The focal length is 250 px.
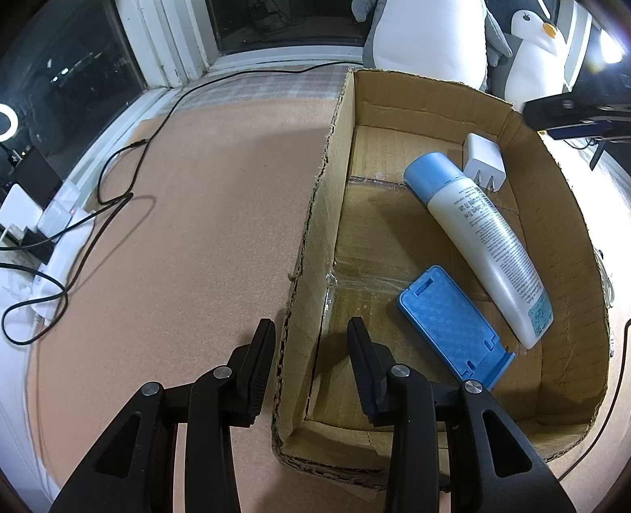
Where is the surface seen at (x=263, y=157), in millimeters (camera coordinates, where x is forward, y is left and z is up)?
(203, 45, 88)

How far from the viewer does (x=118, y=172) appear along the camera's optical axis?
223 mm

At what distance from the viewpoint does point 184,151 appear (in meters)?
0.221

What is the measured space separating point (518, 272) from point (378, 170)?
12.5cm

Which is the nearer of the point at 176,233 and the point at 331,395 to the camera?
the point at 331,395

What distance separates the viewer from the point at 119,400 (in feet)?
0.367

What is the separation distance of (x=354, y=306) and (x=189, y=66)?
0.496 metres

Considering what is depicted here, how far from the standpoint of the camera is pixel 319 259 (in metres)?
0.111

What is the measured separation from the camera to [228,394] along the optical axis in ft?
0.222

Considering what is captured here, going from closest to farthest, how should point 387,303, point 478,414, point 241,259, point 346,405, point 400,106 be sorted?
point 478,414 < point 346,405 < point 387,303 < point 241,259 < point 400,106

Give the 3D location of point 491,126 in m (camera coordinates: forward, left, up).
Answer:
(0.172, -0.172, 0.128)

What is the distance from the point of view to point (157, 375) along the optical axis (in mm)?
123

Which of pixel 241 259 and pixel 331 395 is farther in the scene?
pixel 241 259

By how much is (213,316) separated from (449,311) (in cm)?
13.9

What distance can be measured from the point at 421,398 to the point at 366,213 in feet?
0.411

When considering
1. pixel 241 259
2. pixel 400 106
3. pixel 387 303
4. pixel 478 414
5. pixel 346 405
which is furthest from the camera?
pixel 400 106

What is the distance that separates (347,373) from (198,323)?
0.310ft

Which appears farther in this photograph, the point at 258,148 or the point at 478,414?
the point at 258,148

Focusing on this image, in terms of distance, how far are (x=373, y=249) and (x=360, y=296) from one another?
32mm

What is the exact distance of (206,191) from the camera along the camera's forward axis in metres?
0.189

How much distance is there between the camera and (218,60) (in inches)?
13.46

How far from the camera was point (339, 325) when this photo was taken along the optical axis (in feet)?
0.425

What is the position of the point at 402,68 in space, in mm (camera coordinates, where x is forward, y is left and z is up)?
(226, -107, 232)
